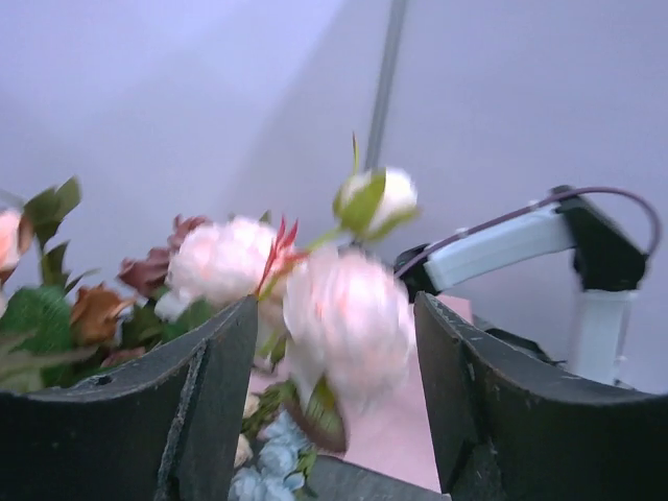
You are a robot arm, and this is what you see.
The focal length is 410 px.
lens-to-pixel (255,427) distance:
62.1 cm.
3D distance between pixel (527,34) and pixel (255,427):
90.5 cm.
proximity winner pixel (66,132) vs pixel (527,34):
Pixel (66,132).
